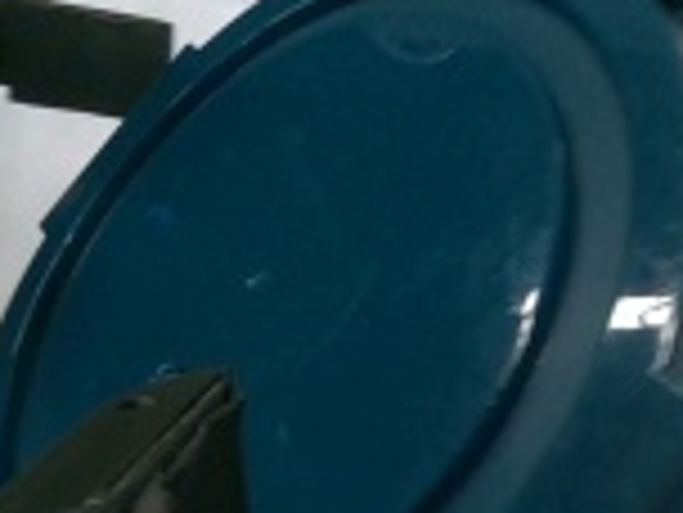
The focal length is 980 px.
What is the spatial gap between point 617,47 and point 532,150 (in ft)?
0.067

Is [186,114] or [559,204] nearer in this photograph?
[559,204]

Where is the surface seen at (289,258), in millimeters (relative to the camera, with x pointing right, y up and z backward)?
(-8, -1, -165)

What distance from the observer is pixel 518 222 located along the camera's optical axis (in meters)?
0.137

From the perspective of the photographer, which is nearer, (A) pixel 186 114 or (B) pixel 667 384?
(B) pixel 667 384

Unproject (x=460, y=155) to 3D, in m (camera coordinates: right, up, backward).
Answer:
(0.018, 0.015, -0.151)

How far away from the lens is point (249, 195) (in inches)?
7.09

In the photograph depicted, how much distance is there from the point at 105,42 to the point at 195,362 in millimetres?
103

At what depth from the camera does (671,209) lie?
0.122 m

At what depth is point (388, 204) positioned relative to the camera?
0.513ft

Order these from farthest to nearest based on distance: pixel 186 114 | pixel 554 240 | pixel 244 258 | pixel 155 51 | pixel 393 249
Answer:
pixel 155 51 > pixel 186 114 > pixel 244 258 > pixel 393 249 > pixel 554 240

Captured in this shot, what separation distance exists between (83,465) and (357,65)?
113 millimetres

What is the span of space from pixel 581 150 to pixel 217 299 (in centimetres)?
6.8

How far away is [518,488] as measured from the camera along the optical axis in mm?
117

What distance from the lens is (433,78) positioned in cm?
16.4

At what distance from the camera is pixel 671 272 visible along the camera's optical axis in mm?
117

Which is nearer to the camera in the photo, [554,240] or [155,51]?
[554,240]

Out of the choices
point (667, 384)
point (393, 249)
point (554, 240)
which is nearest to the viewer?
point (667, 384)

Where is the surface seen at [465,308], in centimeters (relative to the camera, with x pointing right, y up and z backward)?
(1.7, -0.7, -13.6)

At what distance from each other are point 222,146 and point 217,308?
3.6 cm

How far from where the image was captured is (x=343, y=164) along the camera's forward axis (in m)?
0.168

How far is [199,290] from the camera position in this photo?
0.579ft
